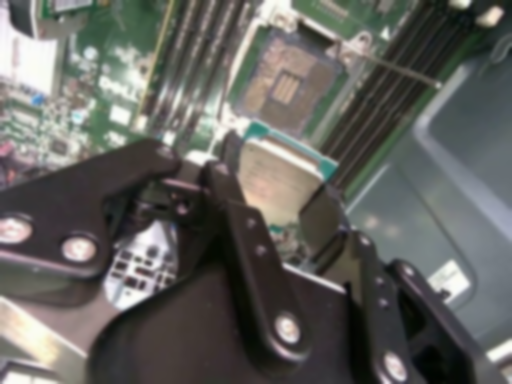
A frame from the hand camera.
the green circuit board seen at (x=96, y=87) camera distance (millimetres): 210
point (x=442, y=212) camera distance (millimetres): 171
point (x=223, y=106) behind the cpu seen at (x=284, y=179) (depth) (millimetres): 60
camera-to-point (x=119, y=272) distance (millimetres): 284
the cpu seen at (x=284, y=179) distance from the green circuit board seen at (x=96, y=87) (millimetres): 147
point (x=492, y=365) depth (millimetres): 88
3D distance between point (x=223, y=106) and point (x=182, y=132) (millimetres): 35
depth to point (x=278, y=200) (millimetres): 160
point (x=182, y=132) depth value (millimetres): 223
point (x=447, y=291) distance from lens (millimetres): 151
